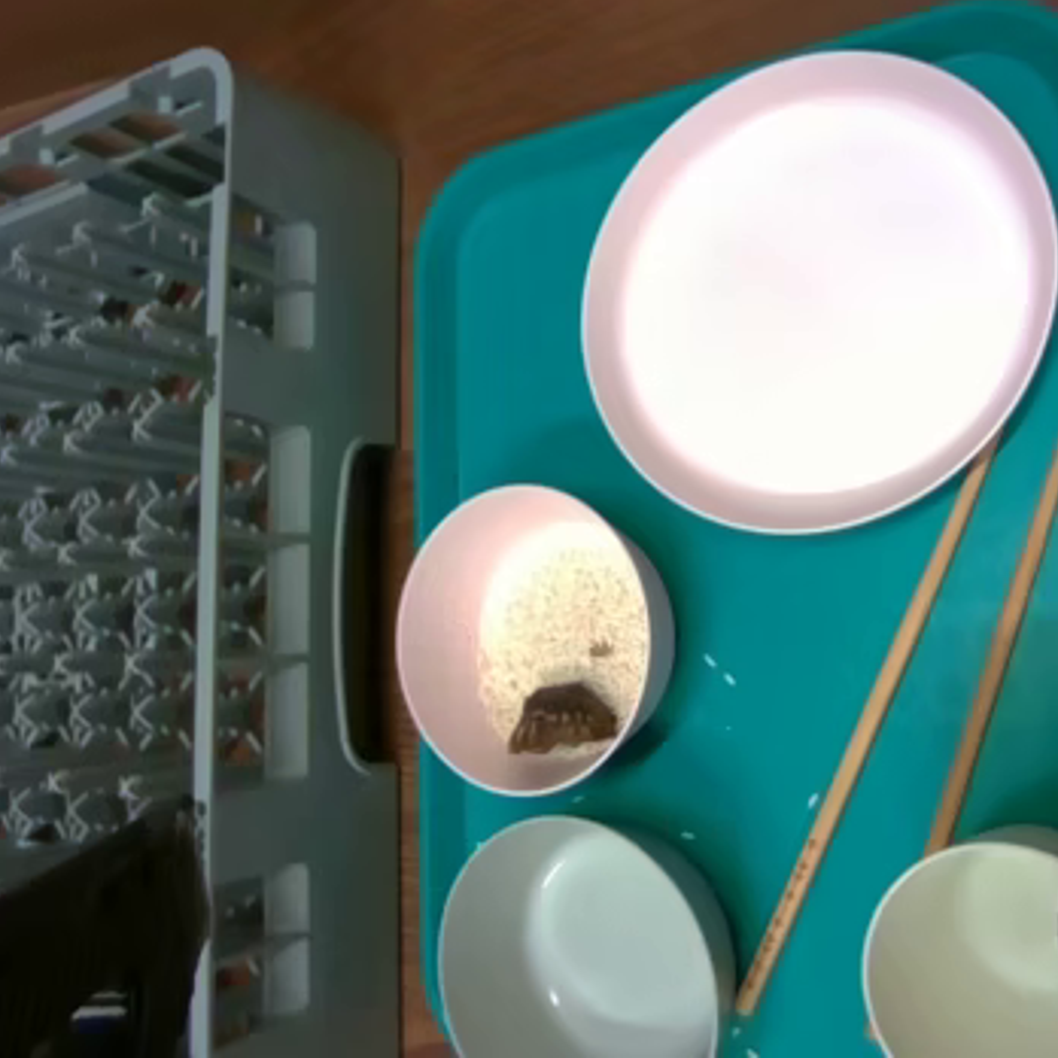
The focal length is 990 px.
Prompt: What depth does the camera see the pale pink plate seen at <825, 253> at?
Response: 38.4 cm

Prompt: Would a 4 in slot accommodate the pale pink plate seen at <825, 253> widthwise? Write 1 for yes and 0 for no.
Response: 0

